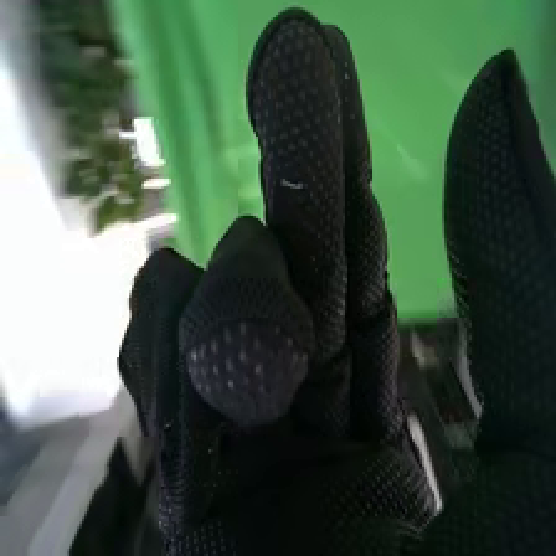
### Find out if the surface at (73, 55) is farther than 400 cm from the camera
No.

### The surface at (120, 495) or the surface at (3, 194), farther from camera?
It would be the surface at (120, 495).

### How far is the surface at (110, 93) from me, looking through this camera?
The camera is 256 cm from the surface at (110, 93).

